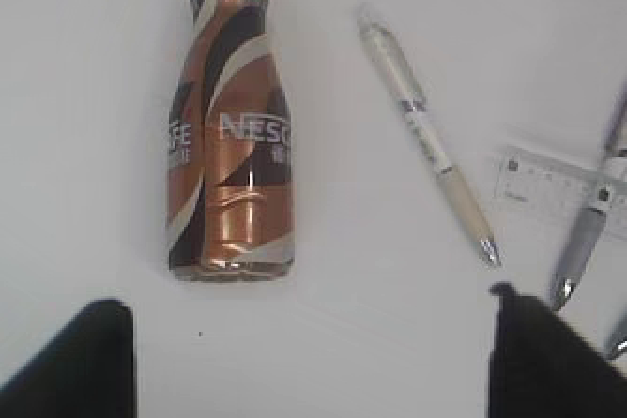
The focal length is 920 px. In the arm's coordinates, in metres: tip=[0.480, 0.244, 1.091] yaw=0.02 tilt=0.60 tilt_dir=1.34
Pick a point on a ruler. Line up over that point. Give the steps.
Ruler: pixel (541, 188)
Going straight down, the gripper lands at: (187, 332)
Gap right in the image ≈ 0.180 m
Gap up in the image ≈ 0.074 m
Image right, in the arm's axes = (cos(yaw), sin(yaw)) = (cos(0.02), sin(0.02)) = (1.000, 0.020)
Image up, in the arm's axes = (-sin(yaw), cos(yaw)) = (-0.020, 1.000)
Move = gap right * image right + gap up * image up = 0.180 * (1.000, 0.020) + 0.074 * (-0.020, 1.000) = (0.179, 0.078) m
Goal = tip + move = (0.480, 0.244) + (0.179, 0.078) = (0.659, 0.322) m
Length of the move = sqrt(0.179^2 + 0.078^2) = 0.195 m
Lined up already (within 0.02 m)? 0.195 >= 0.02, so no
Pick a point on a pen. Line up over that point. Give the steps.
Pen: pixel (382, 47)
Going straight down, the gripper lands at: (187, 332)
Gap right in the image ≈ 0.094 m
Gap up in the image ≈ 0.143 m
Image right, in the arm's axes = (cos(yaw), sin(yaw)) = (cos(0.02), sin(0.02)) = (1.000, 0.020)
Image up, in the arm's axes = (-sin(yaw), cos(yaw)) = (-0.020, 1.000)
Move = gap right * image right + gap up * image up = 0.094 * (1.000, 0.020) + 0.143 * (-0.020, 1.000) = (0.091, 0.145) m
Goal = tip + move = (0.480, 0.244) + (0.091, 0.145) = (0.571, 0.389) m
Length of the move = sqrt(0.091^2 + 0.145^2) = 0.171 m
Lined up already (within 0.02 m)? 0.171 >= 0.02, so no
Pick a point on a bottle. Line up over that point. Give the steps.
Bottle: pixel (231, 128)
Going straight down, the gripper lands at: (187, 332)
Gap right in the image ≈ 0.014 m
Gap up in the image ≈ 0.088 m
Image right, in the arm's axes = (cos(yaw), sin(yaw)) = (cos(0.02), sin(0.02)) = (1.000, 0.020)
Image up, in the arm's axes = (-sin(yaw), cos(yaw)) = (-0.020, 1.000)
Move = gap right * image right + gap up * image up = 0.014 * (1.000, 0.020) + 0.088 * (-0.020, 1.000) = (0.012, 0.088) m
Goal = tip + move = (0.480, 0.244) + (0.012, 0.088) = (0.492, 0.332) m
Length of the move = sqrt(0.012^2 + 0.088^2) = 0.089 m
Lined up already (within 0.02 m)? 0.089 >= 0.02, so no
